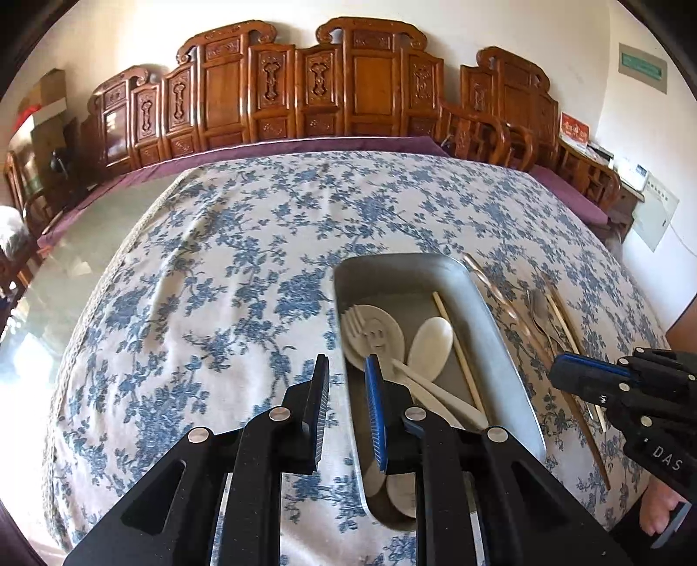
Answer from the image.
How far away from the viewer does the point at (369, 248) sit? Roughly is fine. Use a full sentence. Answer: Along the camera's viewing axis, the point at (369, 248) is 33 centimeters out.
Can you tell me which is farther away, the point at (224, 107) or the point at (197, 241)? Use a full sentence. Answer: Between the point at (224, 107) and the point at (197, 241), the more distant from the lens is the point at (224, 107).
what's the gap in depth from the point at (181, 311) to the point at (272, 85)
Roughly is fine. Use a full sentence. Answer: Along the optical axis, the point at (272, 85) is offset behind the point at (181, 311) by 66 centimeters.
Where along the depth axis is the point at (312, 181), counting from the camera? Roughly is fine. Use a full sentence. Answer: The camera sees the point at (312, 181) at a depth of 46 centimeters.
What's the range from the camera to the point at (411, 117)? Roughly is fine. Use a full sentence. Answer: The point at (411, 117) sits 104 centimeters from the camera.
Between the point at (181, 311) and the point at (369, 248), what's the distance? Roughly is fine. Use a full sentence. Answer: A straight line from the point at (181, 311) to the point at (369, 248) would be 23 centimeters long.
